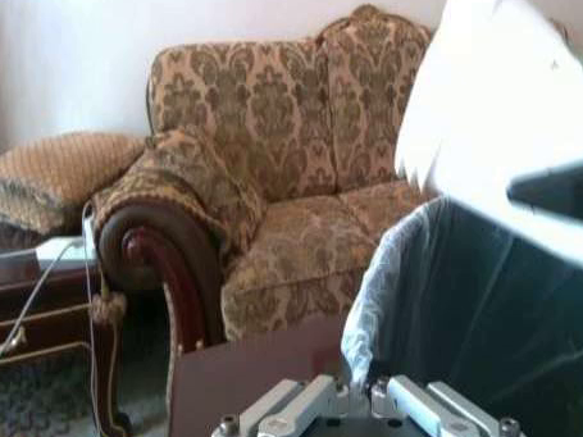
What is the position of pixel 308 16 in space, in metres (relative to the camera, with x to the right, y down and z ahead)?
(0.087, -0.764, 2.106)

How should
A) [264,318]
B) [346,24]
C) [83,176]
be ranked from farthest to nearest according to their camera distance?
[346,24] > [83,176] > [264,318]

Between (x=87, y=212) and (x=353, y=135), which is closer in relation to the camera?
(x=87, y=212)

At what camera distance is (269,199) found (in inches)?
72.63

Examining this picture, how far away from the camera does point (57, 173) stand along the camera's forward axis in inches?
61.25

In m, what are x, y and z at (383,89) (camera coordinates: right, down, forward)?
(0.432, -0.456, 1.921)

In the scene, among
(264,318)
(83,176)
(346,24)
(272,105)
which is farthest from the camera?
(346,24)

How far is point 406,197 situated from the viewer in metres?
1.656

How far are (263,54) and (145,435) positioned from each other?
1.219 meters

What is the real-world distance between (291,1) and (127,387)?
1.508 m

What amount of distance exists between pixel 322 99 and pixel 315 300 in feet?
2.722

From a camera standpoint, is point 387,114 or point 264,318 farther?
point 387,114

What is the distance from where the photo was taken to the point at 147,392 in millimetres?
1669

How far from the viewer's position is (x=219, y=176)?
1438 millimetres

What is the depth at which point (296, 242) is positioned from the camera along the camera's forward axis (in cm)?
141.2

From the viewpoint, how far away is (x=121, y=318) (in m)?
1.310

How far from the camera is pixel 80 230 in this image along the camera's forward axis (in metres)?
1.553

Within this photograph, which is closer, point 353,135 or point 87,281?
point 87,281

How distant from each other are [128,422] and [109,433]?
0.087 m

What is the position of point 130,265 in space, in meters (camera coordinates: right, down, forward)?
(-0.468, 0.104, 1.264)

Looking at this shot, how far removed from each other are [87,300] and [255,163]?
0.774m

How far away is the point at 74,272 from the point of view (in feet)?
4.383

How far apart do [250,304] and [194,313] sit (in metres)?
0.177
